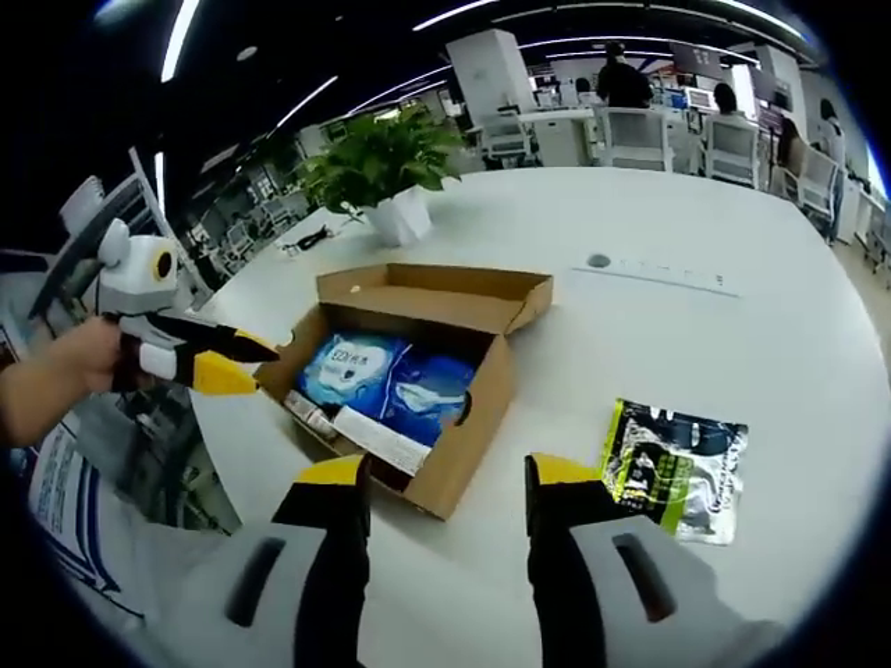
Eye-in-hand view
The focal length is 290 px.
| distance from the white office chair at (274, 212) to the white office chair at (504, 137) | 171.5 inches. |
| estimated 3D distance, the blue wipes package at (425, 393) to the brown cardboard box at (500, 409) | 3.0 inches. |
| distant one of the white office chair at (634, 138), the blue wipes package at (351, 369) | The white office chair. |
